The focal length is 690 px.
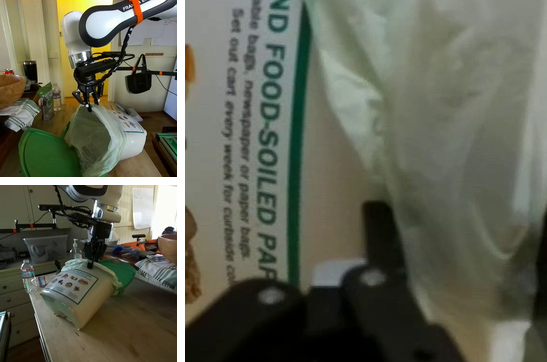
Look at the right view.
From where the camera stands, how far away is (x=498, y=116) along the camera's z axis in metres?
0.145

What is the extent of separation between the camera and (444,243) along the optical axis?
154 mm

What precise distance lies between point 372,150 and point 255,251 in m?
0.052

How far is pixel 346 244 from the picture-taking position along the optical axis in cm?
17.4

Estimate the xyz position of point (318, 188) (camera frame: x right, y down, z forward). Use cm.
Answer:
(-1.2, 0.2, 17.3)

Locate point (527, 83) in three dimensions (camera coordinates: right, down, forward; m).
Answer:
(0.032, -0.020, 0.142)

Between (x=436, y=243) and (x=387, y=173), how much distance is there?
0.019 metres

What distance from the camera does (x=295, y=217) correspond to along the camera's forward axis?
179 millimetres

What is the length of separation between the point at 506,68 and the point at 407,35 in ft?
0.071

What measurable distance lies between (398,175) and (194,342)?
64mm

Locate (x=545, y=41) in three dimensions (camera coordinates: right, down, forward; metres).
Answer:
(0.035, -0.028, 0.140)

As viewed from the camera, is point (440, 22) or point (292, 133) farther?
point (292, 133)

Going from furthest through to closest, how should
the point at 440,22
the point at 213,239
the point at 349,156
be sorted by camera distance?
the point at 213,239 > the point at 349,156 > the point at 440,22

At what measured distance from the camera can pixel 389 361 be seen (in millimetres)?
96

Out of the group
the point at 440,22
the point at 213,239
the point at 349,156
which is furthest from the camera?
the point at 213,239

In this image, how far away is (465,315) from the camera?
6.23 inches

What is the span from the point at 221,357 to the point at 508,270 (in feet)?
0.239

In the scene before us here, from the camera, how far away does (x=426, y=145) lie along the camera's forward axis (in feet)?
0.490

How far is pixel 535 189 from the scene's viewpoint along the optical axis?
0.483 ft

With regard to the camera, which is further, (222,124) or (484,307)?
(222,124)

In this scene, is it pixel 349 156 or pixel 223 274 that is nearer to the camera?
pixel 349 156

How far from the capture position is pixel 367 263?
13.4cm

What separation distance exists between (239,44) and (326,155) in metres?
0.036
